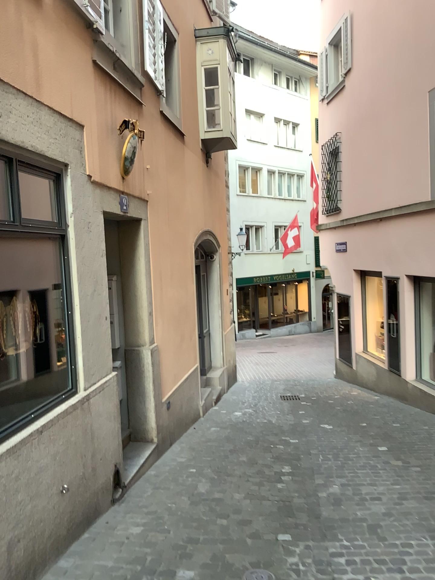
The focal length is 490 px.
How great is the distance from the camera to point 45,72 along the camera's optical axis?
317 cm

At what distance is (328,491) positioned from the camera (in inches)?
164

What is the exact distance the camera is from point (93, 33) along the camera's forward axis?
3895 millimetres

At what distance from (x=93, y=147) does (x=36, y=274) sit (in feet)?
3.91

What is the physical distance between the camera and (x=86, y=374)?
3678mm

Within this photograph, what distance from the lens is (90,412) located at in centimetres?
364

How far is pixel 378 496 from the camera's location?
4.06 meters

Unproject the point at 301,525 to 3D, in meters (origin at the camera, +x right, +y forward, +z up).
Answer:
(0.61, 3.56, -1.74)

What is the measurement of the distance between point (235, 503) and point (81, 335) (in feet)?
6.12

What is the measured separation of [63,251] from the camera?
3541 mm

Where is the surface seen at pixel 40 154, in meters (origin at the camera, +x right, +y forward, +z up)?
(-1.13, 3.10, 0.86)

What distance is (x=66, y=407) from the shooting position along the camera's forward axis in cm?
320

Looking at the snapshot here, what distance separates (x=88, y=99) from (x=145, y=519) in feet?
10.8

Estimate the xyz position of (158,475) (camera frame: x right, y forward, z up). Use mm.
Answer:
(-576, 4676, -1806)

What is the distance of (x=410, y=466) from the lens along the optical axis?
4707 millimetres

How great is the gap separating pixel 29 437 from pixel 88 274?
1.39 meters

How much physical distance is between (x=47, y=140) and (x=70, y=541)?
106 inches
